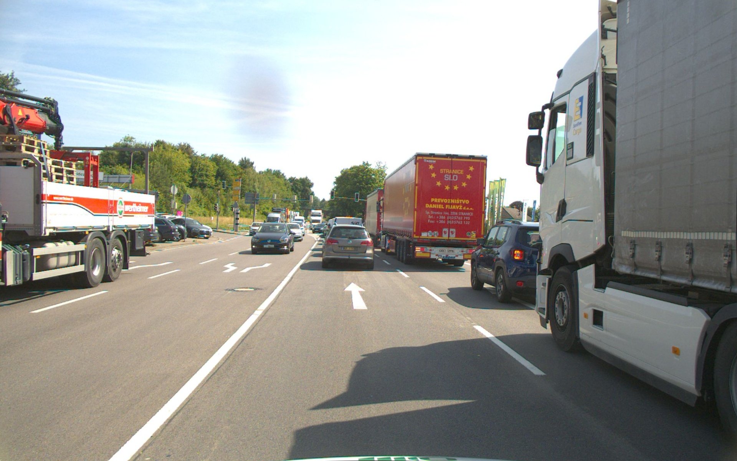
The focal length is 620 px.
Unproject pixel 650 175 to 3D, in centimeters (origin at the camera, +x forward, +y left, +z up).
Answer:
(559, -249, 44)

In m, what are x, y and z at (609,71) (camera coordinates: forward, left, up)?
(6.98, -2.65, 1.67)

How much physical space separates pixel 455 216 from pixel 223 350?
51.1 ft

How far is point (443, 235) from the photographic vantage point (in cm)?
2219

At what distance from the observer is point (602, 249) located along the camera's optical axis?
22.4 ft

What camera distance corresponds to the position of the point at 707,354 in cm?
473

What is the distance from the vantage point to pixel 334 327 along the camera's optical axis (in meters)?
9.02

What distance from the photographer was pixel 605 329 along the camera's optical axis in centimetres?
659

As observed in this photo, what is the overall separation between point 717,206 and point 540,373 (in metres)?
2.69

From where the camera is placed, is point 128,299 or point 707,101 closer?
point 707,101

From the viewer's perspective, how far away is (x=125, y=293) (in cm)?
1289

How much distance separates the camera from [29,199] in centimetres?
1204

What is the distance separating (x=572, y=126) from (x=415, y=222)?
1403 centimetres

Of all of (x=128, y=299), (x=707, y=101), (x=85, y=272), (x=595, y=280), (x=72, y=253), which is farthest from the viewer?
(x=85, y=272)

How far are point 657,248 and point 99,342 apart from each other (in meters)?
6.53

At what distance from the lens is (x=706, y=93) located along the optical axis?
4745 mm

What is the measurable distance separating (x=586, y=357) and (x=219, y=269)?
46.1 feet

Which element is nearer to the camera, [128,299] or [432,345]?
[432,345]

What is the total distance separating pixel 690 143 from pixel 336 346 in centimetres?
457

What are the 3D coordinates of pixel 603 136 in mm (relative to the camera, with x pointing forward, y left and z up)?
(6687, -2473, 933)

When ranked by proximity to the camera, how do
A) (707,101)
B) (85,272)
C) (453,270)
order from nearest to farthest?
(707,101), (85,272), (453,270)

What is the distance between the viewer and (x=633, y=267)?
19.5ft

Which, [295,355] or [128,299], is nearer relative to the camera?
[295,355]
